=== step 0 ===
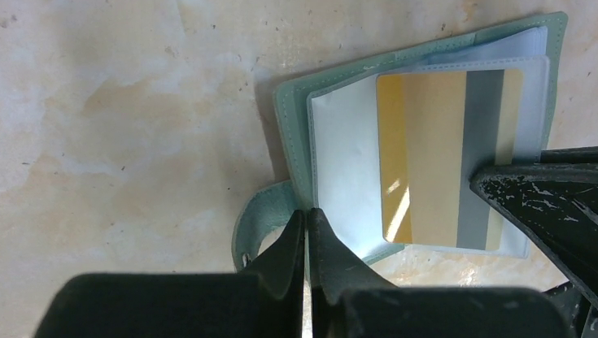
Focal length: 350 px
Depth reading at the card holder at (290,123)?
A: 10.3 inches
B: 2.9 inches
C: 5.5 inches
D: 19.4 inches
C
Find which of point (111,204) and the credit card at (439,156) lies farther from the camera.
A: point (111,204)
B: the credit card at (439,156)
B
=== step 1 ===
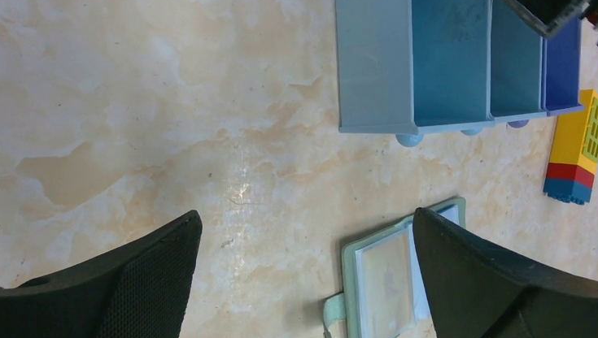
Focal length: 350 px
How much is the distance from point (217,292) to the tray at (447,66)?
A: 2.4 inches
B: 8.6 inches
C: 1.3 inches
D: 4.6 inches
B
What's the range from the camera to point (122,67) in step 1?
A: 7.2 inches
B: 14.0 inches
A
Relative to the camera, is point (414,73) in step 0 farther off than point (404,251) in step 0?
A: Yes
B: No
B
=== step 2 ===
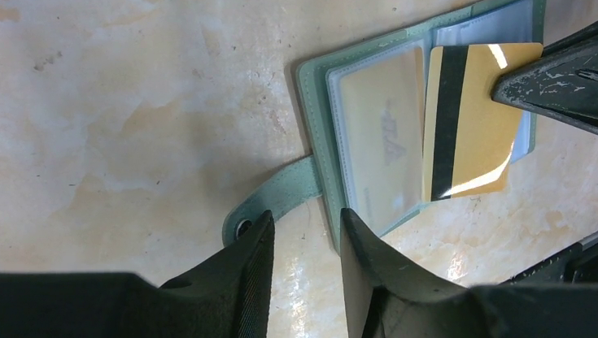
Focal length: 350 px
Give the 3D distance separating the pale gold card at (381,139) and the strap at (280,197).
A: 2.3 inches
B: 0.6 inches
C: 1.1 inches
A
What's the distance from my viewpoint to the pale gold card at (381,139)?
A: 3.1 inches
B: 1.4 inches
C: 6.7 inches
C
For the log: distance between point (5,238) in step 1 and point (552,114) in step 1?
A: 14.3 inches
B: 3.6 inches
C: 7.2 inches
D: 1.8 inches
A
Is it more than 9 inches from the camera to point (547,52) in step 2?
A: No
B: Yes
A
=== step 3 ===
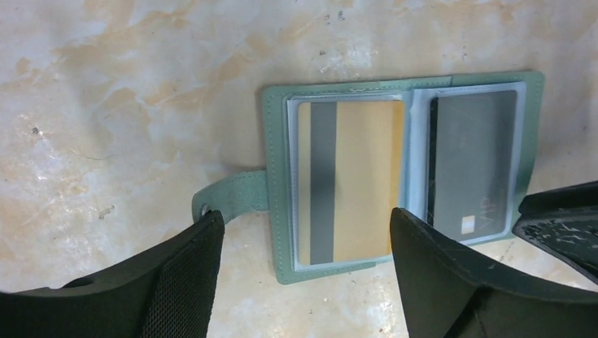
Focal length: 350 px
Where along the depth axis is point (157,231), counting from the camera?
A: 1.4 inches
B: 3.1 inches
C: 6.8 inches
C
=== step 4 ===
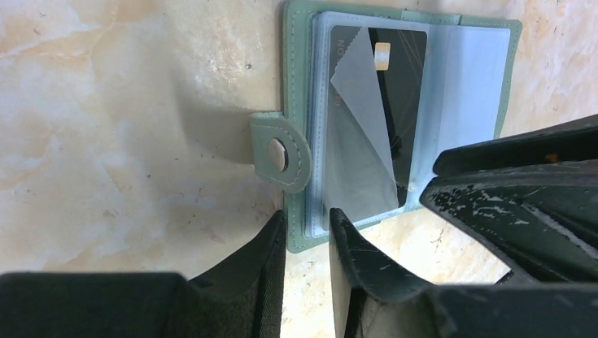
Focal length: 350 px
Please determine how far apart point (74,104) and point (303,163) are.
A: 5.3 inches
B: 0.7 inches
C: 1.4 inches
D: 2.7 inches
D
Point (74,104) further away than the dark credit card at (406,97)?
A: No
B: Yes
A
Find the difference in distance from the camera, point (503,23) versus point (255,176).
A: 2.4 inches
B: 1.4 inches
A
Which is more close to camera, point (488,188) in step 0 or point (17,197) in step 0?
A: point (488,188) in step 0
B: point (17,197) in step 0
B
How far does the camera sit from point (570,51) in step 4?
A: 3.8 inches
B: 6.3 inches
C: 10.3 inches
C
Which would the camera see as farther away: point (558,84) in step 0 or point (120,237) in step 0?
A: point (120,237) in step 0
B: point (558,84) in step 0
B
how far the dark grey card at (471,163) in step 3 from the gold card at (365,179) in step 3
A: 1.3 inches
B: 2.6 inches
B
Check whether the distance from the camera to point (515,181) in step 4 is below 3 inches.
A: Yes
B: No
B
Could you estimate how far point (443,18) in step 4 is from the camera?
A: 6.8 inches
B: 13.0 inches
A
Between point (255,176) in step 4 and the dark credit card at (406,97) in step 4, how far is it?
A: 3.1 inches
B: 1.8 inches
A
